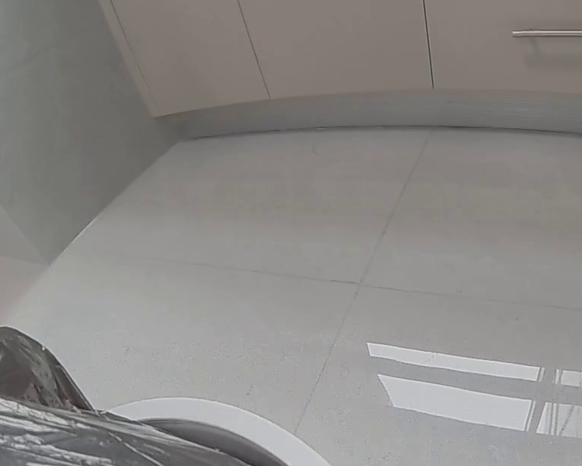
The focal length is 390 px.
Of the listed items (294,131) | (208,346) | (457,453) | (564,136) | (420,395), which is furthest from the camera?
(294,131)

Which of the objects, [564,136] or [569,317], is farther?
[564,136]

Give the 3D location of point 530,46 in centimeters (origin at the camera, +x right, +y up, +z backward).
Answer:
(37.4, 32.8, -54.4)

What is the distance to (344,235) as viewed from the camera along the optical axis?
2.031 ft

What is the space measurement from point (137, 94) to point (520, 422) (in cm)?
114.8

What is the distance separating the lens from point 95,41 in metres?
0.950

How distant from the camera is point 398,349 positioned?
427 millimetres

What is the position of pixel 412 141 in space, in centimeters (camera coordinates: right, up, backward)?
(24.3, 19.6, -78.5)

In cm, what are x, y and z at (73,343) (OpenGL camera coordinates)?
(-39.0, -17.7, -66.3)

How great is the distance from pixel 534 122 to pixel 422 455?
662mm

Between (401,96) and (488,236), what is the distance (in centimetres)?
39.6

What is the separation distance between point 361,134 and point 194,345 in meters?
0.574

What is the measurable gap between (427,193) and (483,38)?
28.8 cm

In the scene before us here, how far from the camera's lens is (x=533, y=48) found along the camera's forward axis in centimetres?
54.3

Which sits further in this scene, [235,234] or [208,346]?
[235,234]

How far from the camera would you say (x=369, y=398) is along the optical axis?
39.5cm

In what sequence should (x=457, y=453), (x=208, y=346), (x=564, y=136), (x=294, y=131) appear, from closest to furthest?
(x=457, y=453) → (x=208, y=346) → (x=564, y=136) → (x=294, y=131)

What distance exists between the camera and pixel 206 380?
19.64 inches

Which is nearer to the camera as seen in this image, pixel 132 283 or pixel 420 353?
pixel 420 353

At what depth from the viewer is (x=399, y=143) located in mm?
794

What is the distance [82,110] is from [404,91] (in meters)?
0.761

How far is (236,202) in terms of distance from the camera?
0.815 metres

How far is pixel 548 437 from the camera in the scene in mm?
282
